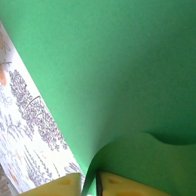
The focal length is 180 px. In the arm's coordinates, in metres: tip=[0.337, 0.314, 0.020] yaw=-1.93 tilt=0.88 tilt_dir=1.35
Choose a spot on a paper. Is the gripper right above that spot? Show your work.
Paper: pixel (124, 68)
Going straight down, the gripper lands at: (90, 180)
Gap right in the picture ≈ 0.010 m
Gap up in the picture ≈ 0.059 m
Picture right, in the arm's axes = (cos(yaw), sin(yaw)) = (cos(-1.93), sin(-1.93)) = (-0.352, -0.936)
Picture up, in the arm's axes = (-sin(yaw), cos(yaw)) = (0.936, -0.352)
Move = gap right × picture right + gap up × picture up = 0.010 × (-0.352, -0.936) + 0.059 × (0.936, -0.352) = (0.052, -0.030) m
New position = tip + move = (0.337, 0.314) + (0.052, -0.030) = (0.389, 0.284) m
Length of the move = √(0.052² + (-0.030)²) = 0.060 m
Lined up (within 0.02 m)? 0.060 ≥ 0.02, so no
